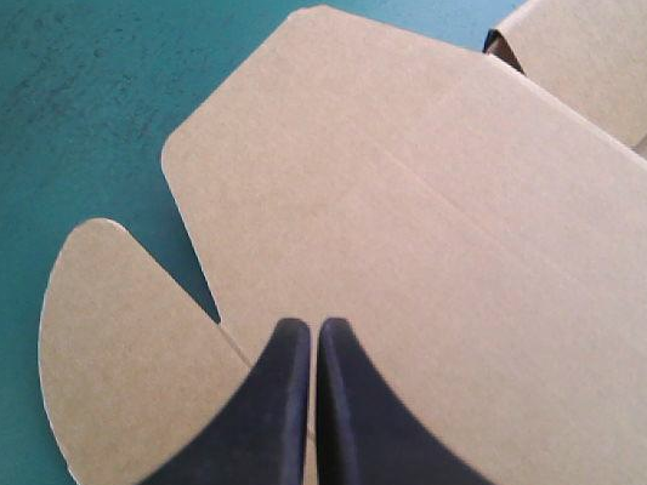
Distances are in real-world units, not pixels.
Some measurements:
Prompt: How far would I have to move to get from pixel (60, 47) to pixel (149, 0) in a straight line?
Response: ~2.9 inches

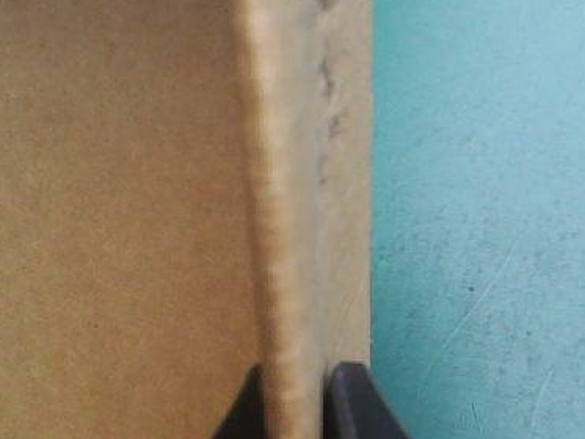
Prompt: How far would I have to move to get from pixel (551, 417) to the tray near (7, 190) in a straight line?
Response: ~9.9 inches

